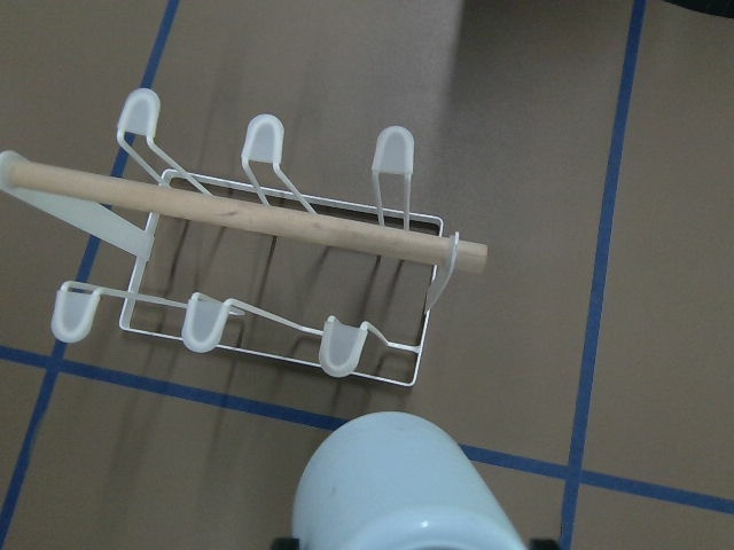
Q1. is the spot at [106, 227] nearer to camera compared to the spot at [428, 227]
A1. yep

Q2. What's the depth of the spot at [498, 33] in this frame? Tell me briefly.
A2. The spot at [498, 33] sits 18.0 inches from the camera.

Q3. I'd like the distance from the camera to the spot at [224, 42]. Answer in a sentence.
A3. From the look of it, the spot at [224, 42] is 18.2 inches from the camera.

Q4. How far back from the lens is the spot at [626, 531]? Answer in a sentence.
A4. From the viewpoint of this photo, the spot at [626, 531] is 14.8 inches away.

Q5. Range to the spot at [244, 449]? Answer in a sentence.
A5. In this image, the depth of the spot at [244, 449] is roughly 15.5 inches.

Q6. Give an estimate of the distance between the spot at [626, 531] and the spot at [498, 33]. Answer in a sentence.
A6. The segment joining the spot at [626, 531] and the spot at [498, 33] has a length of 15.9 inches.

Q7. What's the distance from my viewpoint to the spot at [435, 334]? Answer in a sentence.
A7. The spot at [435, 334] has a depth from the camera of 16.0 inches.

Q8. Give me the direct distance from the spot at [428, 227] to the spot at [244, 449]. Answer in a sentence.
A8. The actual distance between the spot at [428, 227] and the spot at [244, 449] is close to 8.6 inches.

